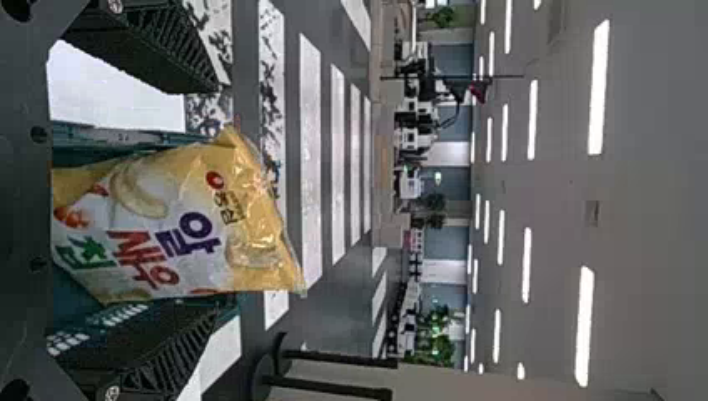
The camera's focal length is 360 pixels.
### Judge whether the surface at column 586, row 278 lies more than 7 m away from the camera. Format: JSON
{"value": false}

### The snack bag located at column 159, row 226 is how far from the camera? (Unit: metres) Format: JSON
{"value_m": 0.31}

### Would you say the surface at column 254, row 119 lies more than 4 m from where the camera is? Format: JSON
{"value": false}

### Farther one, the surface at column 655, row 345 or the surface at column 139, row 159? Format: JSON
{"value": "surface at column 655, row 345"}

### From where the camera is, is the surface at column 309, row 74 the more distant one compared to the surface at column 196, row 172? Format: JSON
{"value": true}

